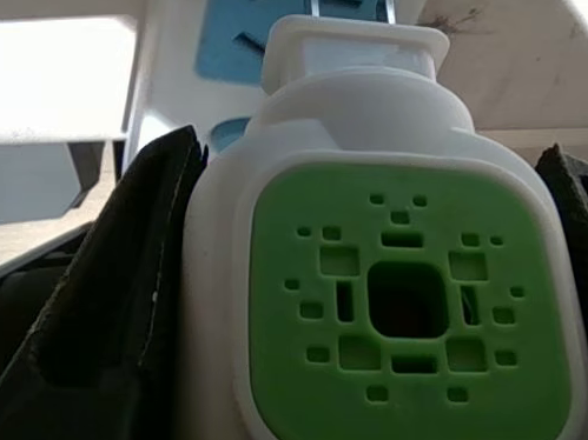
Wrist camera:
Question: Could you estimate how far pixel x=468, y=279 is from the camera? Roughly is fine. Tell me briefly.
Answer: It's about 8 centimeters away.

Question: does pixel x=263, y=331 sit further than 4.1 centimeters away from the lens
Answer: yes

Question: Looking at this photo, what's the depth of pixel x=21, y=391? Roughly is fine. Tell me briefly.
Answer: The camera is 7 centimeters from pixel x=21, y=391.

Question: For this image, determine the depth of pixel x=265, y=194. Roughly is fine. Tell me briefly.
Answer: Estimated at 8 centimeters.

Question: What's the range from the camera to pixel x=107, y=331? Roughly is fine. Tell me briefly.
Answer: Around 8 centimeters.

